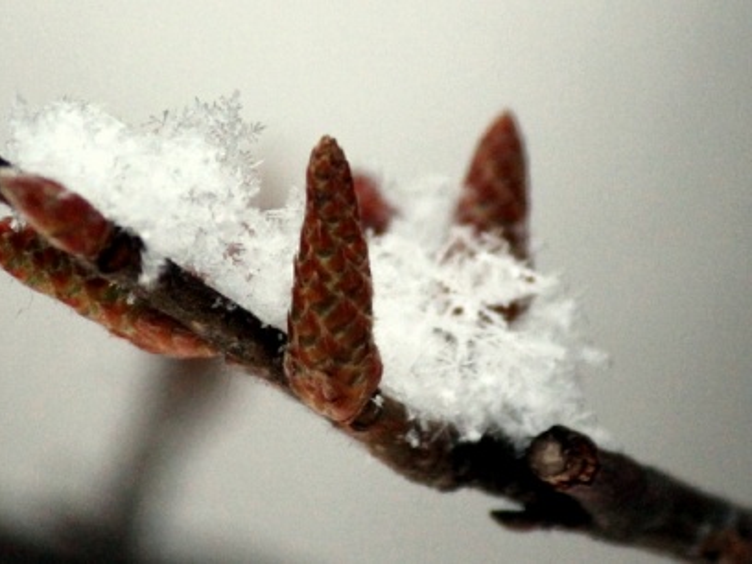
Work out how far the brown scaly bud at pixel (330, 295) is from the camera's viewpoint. ~0.055 meters
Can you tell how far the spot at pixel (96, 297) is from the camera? ~0.057 meters
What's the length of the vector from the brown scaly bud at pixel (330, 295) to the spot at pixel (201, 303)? ~0.006 meters
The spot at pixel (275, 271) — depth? ~0.065 meters
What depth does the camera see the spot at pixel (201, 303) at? ~0.055 meters
